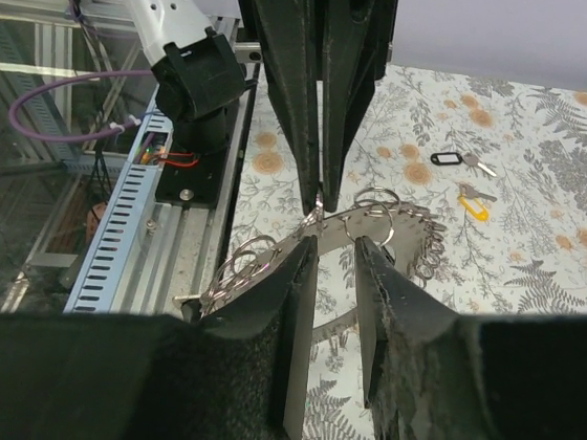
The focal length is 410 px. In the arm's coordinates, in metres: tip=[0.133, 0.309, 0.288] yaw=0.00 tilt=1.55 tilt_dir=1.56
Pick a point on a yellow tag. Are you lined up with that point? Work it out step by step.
Yellow tag: at (478, 212)
Spot straight below the gripper: (290, 408)
Offset right in the image ≈ 0.228 m
Offset up in the image ≈ 0.238 m
Image right, in the arm's axes = (cos(yaw), sin(yaw)) = (cos(0.00), sin(0.00)) = (1.000, 0.000)
Image up, in the arm's axes = (-sin(yaw), cos(yaw)) = (0.000, 1.000)
Move = offset right · image right + offset up · image up = 0.228 · (1.000, 0.000) + 0.238 · (0.000, 1.000) = (0.228, 0.238) m
Target = tip + move = (0.133, 0.309) + (0.228, 0.238) = (0.361, 0.547) m
Distance to move = √(0.228² + 0.238²) = 0.330 m
Lined up (within 0.02 m)? 0.330 ≥ 0.02, so no
